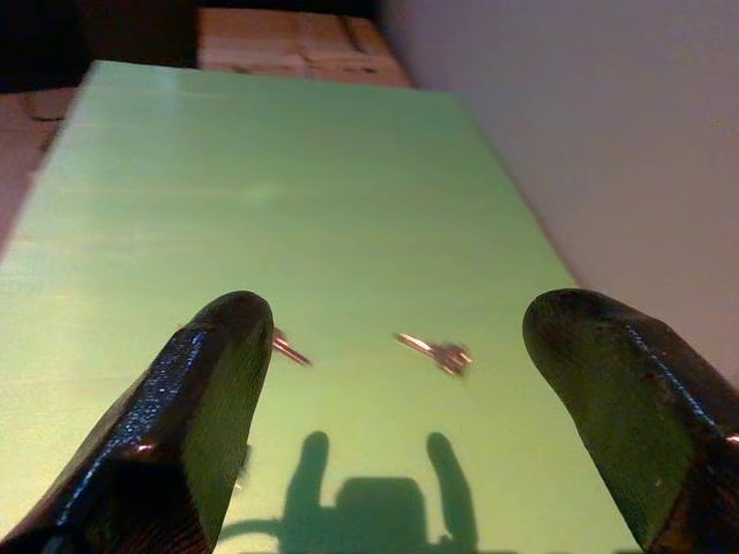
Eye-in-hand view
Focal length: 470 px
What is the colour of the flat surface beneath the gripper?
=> The flat surface is green.
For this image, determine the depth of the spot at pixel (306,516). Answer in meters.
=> 0.250 m
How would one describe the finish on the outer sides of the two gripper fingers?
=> Glossy, with bright highlights
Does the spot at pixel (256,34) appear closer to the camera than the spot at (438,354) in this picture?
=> No
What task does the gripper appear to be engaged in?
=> Picking up small metallic objects
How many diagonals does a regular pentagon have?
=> A regular pentagon has five diagonals.
